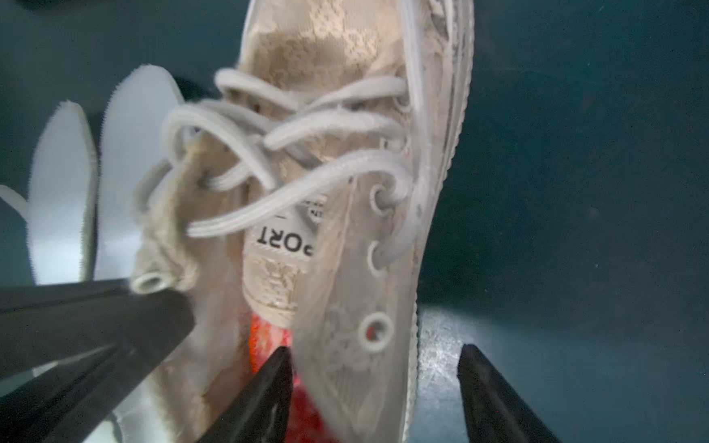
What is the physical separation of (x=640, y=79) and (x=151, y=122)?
0.251m

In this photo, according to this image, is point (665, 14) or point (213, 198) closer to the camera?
point (213, 198)

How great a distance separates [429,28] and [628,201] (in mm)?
112

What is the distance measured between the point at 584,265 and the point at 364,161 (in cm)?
11.7

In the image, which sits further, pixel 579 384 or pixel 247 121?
pixel 579 384

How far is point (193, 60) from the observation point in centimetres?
17.6

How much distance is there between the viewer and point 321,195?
0.082 m

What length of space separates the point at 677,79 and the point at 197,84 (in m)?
0.248

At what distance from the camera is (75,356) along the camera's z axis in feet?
0.242

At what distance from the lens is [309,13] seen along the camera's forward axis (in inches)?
4.09

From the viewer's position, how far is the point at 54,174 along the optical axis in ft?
0.631

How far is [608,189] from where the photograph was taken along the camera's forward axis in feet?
0.379

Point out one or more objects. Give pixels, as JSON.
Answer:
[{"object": "beige lace-up shoe", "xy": [331, 34]}]

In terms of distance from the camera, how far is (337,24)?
0.340ft

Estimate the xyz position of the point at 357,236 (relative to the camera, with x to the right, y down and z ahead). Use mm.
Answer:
(1, 4, 76)

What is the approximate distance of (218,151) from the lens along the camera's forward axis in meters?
0.084

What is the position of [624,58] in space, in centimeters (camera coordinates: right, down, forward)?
(11.8, -6.6, 11.0)

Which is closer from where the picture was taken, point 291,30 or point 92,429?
point 92,429
